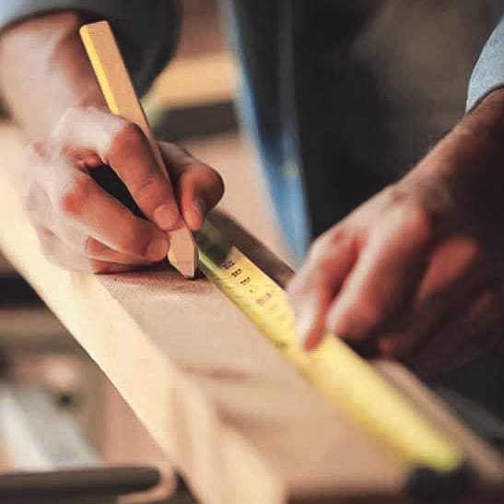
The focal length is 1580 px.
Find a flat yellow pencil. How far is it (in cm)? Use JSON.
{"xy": [134, 113], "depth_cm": 84.9}
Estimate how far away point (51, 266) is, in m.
0.909
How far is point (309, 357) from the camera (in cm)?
73.0
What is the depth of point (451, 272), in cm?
72.9
